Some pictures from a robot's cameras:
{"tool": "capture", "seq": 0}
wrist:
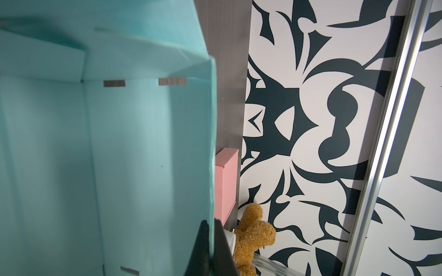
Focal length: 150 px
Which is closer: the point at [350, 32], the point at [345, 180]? The point at [350, 32]
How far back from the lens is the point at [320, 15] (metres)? Roughly 0.490 m
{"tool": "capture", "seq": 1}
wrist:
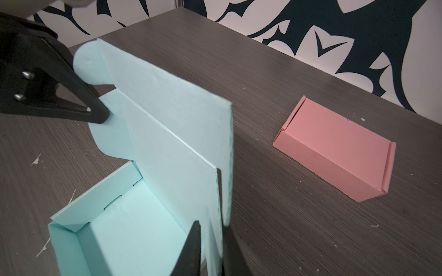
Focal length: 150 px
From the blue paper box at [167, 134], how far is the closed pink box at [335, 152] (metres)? Roughly 0.254 m
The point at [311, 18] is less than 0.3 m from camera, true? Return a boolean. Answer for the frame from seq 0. False
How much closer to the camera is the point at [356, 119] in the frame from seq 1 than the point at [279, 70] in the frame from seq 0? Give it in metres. 0.222 m
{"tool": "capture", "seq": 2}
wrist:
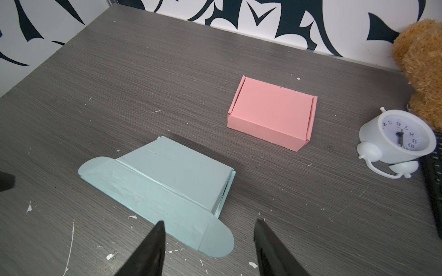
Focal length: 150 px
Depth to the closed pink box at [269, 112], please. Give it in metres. Roughly 0.300 m
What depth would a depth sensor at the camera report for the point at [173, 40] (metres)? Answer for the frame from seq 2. Roughly 0.505 m
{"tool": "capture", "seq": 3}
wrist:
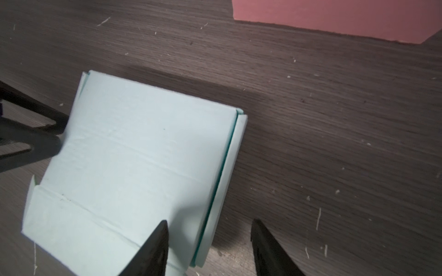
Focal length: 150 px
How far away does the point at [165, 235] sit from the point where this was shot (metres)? Roughly 0.081 m
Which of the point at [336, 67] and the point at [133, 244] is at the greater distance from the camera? The point at [336, 67]
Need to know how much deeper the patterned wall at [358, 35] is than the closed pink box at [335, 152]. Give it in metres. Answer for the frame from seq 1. Roughly 0.141 m
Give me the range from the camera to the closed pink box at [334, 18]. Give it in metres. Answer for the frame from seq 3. Roughly 0.117 m
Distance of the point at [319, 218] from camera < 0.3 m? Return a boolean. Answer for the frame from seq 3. True
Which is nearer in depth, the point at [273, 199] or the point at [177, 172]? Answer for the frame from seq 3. The point at [177, 172]
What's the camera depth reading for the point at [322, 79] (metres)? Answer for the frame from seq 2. Roughly 0.386 m
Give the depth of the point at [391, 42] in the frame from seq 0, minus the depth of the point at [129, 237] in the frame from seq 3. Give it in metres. 0.334 m
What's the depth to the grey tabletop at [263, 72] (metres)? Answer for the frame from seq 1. Roughly 0.426 m
